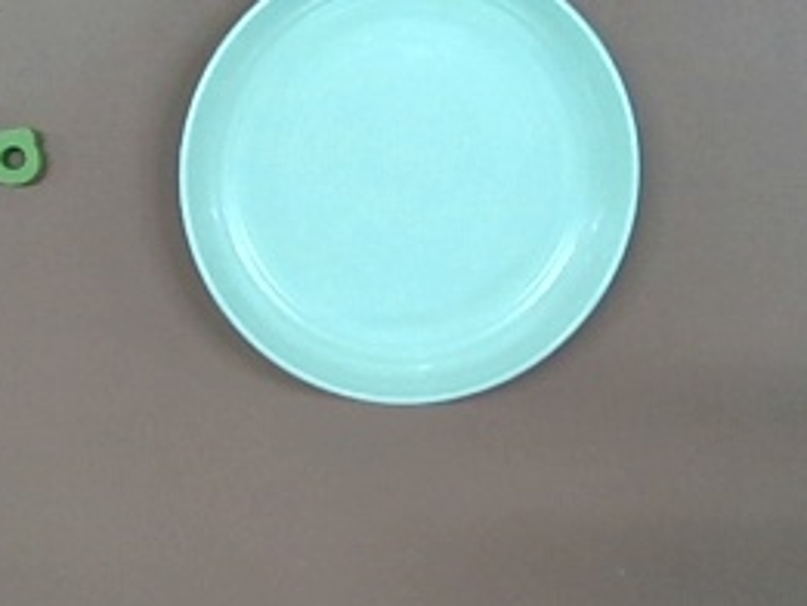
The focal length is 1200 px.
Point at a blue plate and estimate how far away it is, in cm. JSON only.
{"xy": [409, 156], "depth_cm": 53.7}
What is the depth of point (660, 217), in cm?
54.6
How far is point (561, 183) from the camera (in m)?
0.536
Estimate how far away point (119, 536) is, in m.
0.582
